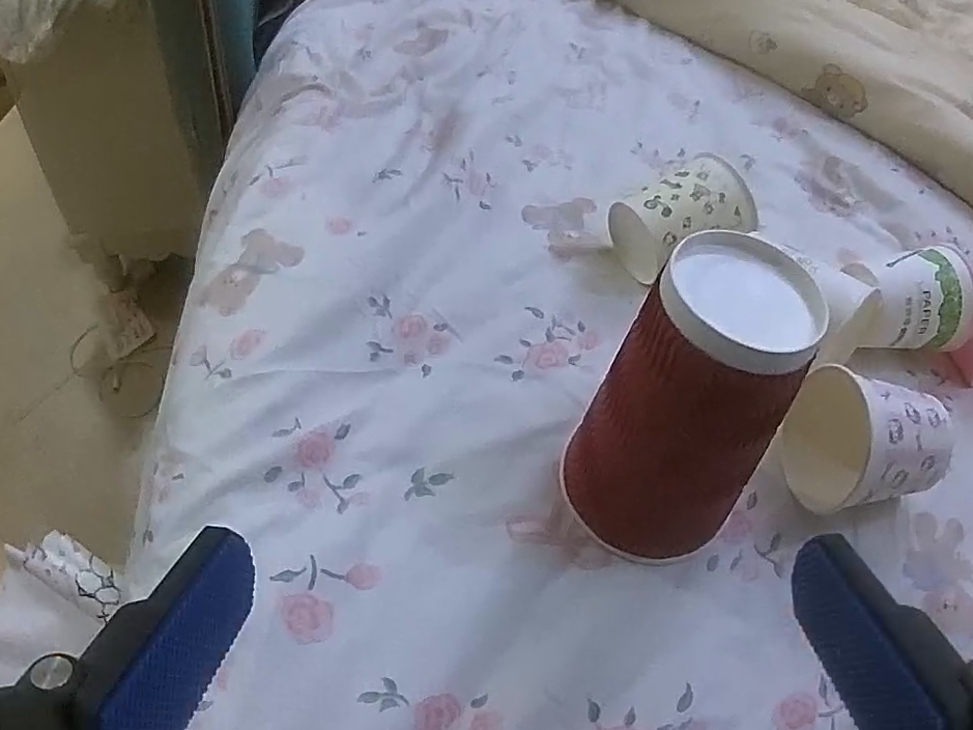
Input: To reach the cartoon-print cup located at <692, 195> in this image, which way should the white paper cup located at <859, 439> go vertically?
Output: up
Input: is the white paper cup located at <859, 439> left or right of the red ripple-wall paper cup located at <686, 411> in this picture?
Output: right
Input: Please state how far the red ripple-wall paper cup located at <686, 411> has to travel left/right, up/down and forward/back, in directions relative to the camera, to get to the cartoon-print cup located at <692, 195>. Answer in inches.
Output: 1.7 inches to the right; 4.3 inches up; 5.5 inches forward
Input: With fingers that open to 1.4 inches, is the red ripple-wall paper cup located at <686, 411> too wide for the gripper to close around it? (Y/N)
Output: Y
